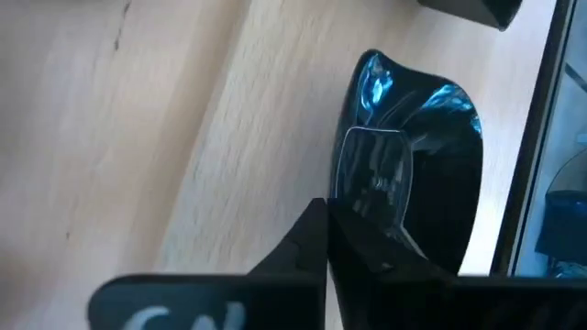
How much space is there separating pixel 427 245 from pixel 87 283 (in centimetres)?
12.6

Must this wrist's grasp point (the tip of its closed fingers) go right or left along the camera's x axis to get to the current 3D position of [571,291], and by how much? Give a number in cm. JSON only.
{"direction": "right", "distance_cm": 2.2}

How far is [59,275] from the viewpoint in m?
0.105

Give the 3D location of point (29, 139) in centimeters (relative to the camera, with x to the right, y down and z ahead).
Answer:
(-9.0, -0.8, 10.1)

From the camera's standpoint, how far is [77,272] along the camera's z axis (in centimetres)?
10.8

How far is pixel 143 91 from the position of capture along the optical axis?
0.384 ft

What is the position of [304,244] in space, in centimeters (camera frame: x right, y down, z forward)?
(0.2, 1.9, 6.9)

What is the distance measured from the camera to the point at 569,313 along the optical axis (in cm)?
3.5

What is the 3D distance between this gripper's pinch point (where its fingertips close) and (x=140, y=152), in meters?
0.075

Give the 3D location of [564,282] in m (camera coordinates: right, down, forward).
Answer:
(0.032, 0.014, 0.035)

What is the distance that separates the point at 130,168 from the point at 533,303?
12.4 centimetres

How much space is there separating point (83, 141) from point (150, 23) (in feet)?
0.172

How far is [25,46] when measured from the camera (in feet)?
0.325

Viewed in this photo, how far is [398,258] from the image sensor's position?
0.063 meters

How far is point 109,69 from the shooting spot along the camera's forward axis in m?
0.111

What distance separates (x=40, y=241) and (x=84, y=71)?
0.204 ft

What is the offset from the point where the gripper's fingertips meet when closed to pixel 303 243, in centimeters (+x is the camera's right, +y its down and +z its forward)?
(-0.8, 0.0, -4.0)

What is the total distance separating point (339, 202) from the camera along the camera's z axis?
0.099 m

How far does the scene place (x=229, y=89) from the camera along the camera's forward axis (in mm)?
124

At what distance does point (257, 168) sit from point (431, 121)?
0.233 feet

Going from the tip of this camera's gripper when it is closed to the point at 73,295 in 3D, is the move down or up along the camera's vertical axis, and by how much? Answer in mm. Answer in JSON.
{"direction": "down", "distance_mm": 29}

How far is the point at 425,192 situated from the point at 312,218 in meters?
0.048
